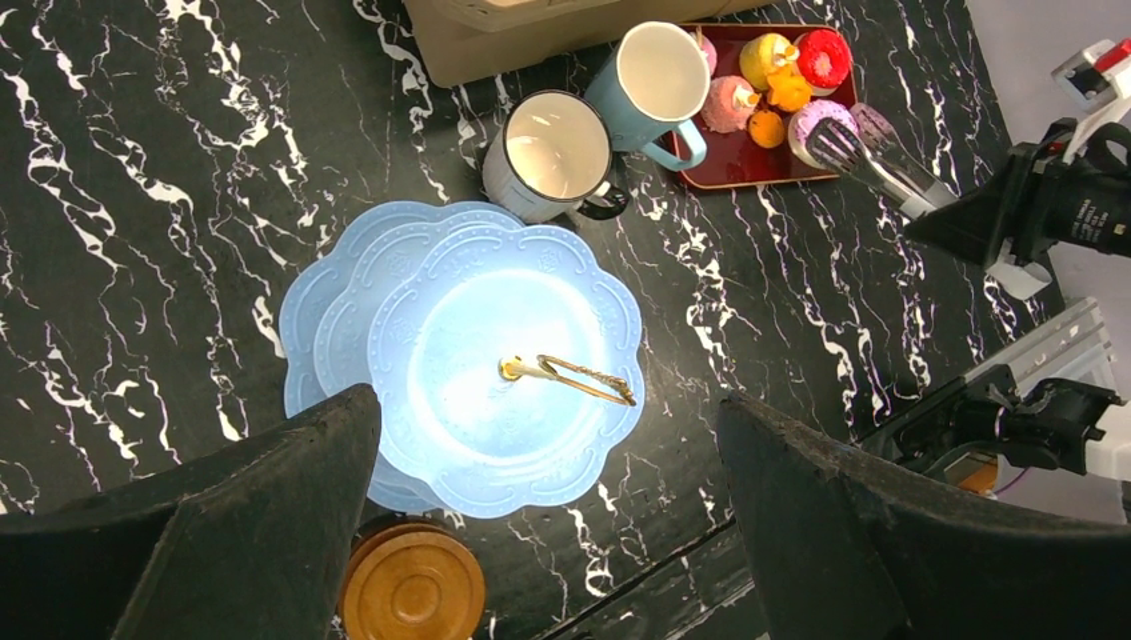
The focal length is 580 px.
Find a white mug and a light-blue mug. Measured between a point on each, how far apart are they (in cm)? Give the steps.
White mug: at (547, 163), depth ≈ 44.1 cm
Light-blue mug: at (650, 87), depth ≈ 45.6 cm
Gap across the image ≈ 10.4 cm
Depth gap = 45.6 - 44.1 = 1.5 cm
Straight-line distance = √(gap across the image² + depth gap²) = √(10.4² + 1.5²) = 10.5 cm
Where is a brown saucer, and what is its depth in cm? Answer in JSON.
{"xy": [414, 599], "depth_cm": 45.8}
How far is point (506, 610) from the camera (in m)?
0.513
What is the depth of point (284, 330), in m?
0.443
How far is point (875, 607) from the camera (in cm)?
7.5
